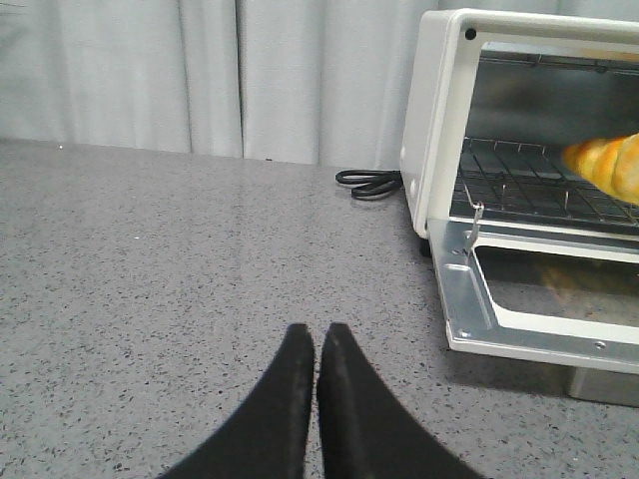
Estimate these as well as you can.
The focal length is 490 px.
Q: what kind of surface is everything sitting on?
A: it's a grey speckled countertop.
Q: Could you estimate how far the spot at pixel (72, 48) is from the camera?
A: 63.8 cm
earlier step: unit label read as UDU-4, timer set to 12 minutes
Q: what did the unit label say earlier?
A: it said UDU-4
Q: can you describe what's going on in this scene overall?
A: a white toaster oven with its door hanging open sits on the right side of a speckled grey counter, with a bundled black cord beside it. something yellow and orange is at the oven's opening, partly cut off by the edge of the photo. dark gripper fingers poke in from the bottom, and there's a pale panelled wall at the back.
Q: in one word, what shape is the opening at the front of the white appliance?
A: rectangular
